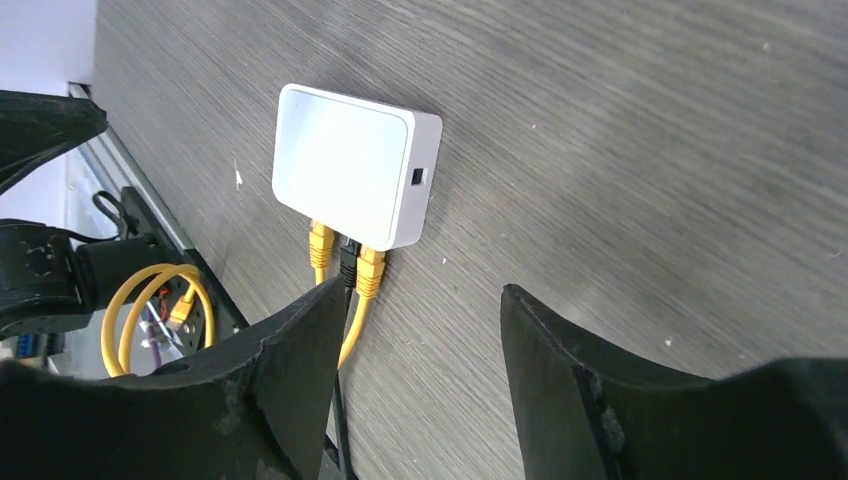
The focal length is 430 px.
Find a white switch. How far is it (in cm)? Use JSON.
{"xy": [350, 176], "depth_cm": 22.0}
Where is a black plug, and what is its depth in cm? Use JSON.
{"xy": [346, 262], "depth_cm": 24.4}
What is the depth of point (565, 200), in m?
0.18
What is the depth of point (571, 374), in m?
0.07
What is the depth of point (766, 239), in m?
0.14
